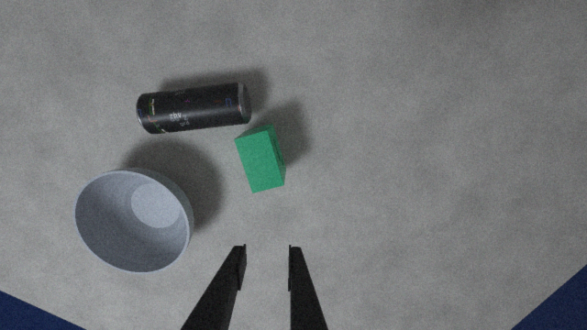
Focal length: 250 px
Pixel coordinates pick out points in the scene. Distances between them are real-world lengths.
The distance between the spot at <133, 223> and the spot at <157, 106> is 20.5 centimeters.
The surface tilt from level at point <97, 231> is 73 deg.
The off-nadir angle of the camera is 16 deg.
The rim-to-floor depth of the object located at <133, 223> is 6.0 centimeters.
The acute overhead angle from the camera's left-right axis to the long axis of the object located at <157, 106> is 7 deg.
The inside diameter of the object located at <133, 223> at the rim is 14.7 centimeters.
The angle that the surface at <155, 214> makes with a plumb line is 90 deg.
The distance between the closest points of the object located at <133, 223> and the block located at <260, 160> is 9.3 centimeters.
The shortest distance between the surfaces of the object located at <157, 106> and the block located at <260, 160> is 1.1 centimeters.
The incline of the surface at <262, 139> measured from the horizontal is 0 deg.
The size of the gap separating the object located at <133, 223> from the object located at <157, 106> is 4.7 centimeters.
